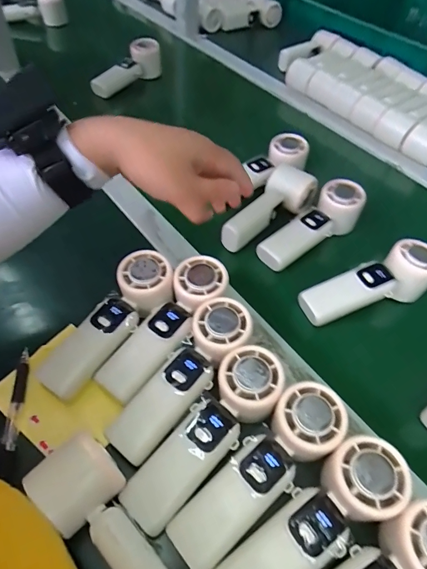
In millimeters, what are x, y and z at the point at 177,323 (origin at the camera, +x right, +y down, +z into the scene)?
(-35, 39, 367)

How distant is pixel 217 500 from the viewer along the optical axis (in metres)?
0.283

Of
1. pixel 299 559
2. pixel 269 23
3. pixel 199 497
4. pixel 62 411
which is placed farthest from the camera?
pixel 269 23

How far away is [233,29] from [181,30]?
0.134 meters

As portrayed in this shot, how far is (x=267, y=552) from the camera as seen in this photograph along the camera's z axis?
265mm

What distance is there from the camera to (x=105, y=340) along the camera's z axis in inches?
14.08

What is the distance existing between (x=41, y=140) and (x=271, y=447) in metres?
0.292

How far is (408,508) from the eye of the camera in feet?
0.868

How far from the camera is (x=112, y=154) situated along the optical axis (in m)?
0.299

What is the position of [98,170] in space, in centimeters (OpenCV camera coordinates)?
(-9.3, -9.1, 30.1)

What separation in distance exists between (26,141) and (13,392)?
0.733 ft

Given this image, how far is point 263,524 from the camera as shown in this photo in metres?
0.278

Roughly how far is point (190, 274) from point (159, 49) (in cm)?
56.9

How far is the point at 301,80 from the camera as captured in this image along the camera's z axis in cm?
71.4

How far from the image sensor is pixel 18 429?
1.075 feet

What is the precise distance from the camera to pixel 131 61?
71.1cm

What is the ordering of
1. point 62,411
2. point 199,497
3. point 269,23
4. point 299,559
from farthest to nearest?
1. point 269,23
2. point 62,411
3. point 199,497
4. point 299,559

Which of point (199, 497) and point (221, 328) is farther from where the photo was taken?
point (221, 328)

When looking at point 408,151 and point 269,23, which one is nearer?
point 408,151

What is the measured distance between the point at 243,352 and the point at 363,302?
16.8 centimetres

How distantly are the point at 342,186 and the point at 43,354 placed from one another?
16.14 inches

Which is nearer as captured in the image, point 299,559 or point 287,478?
point 299,559

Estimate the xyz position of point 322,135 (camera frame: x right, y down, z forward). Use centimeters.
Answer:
(21.1, -28.8, 73.3)
